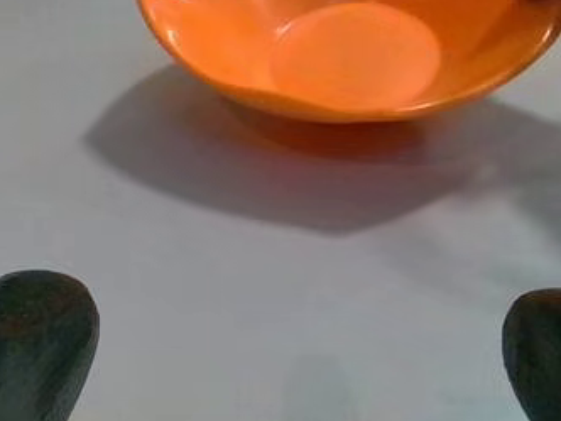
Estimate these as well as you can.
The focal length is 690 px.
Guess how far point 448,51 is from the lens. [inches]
13.6 in.
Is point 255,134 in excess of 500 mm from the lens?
No.
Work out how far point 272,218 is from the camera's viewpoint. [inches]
11.0 in.
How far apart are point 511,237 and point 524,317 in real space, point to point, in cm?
16.9 cm.
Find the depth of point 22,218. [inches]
11.5 in.
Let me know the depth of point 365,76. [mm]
344 mm.
